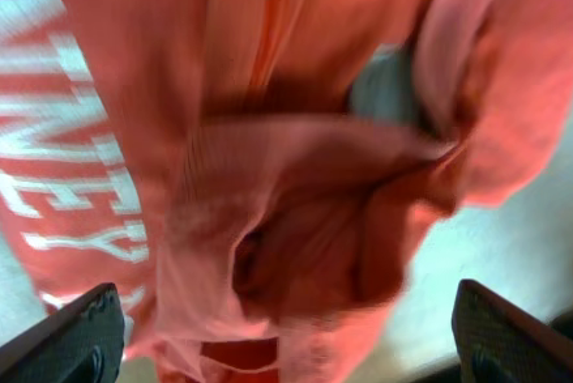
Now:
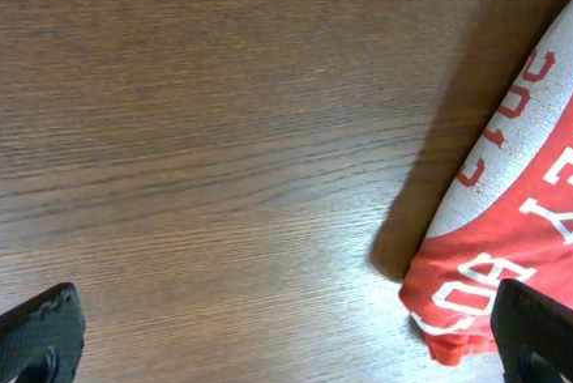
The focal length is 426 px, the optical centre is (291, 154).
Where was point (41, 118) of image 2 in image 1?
out of view
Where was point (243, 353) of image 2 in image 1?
hidden
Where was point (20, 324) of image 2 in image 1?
on the gripper
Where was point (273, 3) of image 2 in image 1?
out of view
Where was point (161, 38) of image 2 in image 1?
out of view
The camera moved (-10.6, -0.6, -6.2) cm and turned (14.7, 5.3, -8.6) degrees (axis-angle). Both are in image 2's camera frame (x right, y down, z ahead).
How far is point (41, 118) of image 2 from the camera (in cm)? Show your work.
Match in image 1: out of view, so can't triangulate
Estimated depth ≈ 17.3 cm
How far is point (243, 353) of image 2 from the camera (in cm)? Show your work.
Match in image 1: hidden, so can't triangulate
Estimated depth ≈ 24.2 cm
